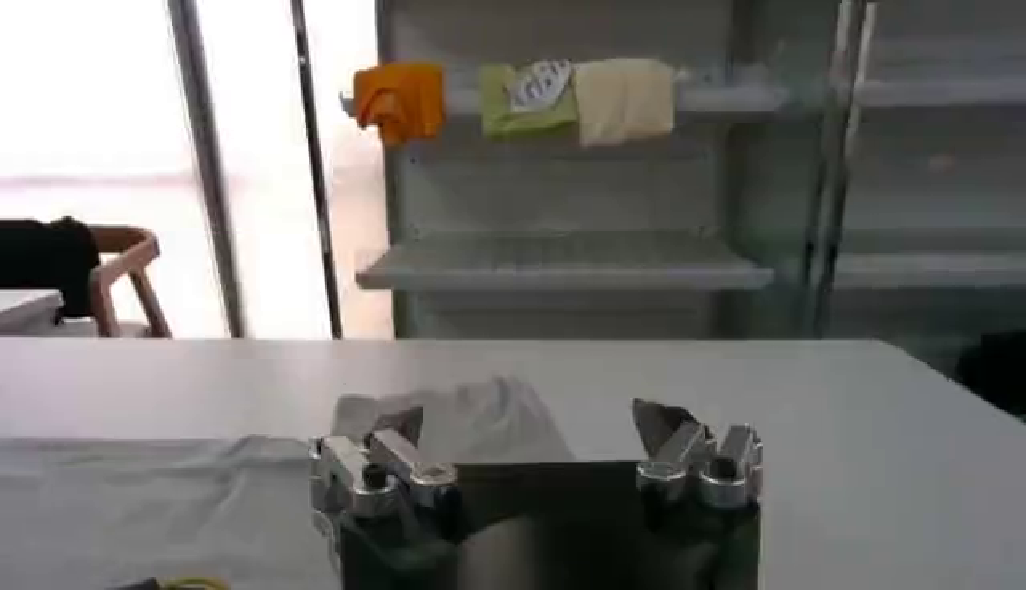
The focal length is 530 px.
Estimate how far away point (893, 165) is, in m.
1.39
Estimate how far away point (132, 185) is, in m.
1.82
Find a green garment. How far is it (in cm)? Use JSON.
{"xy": [504, 124], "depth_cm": 105.0}
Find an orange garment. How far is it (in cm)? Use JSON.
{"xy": [401, 101], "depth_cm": 104.8}
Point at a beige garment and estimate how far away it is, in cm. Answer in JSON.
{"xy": [621, 87], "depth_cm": 103.3}
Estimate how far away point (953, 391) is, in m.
0.48
